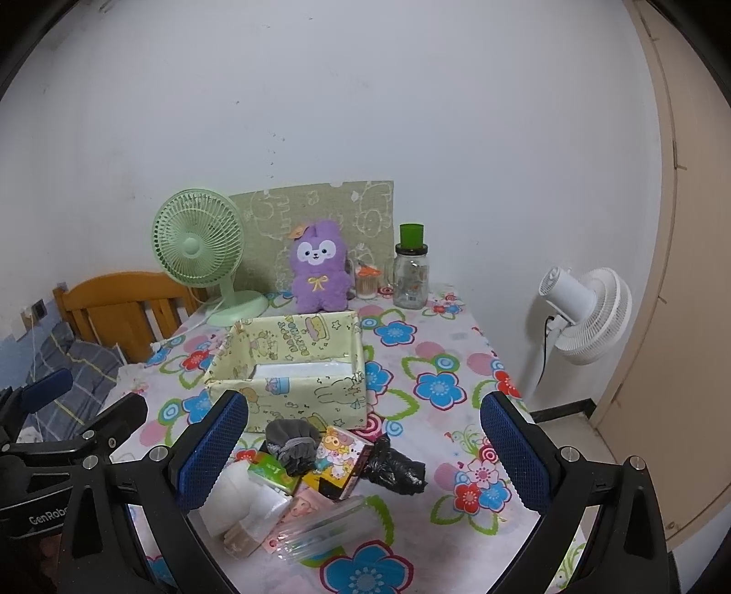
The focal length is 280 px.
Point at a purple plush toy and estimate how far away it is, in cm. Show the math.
Position in the image: (320, 283)
Endpoints: (292, 268), (344, 264)
Span in the image = sqrt((344 - 292)^2 + (268 - 264)^2) = 52 px
True span ≈ 12.2 cm
Distance = focal length * true span / span in the image = 280 * 12.2 / 52 = 65.7 cm
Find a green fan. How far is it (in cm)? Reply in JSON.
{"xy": [196, 227], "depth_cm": 45.9}
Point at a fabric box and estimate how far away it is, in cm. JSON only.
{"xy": [323, 399], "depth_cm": 30.6}
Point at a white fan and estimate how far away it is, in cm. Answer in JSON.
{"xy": [592, 306], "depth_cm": 55.4}
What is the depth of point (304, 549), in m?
0.19
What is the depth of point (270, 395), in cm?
29.7
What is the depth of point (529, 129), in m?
0.54
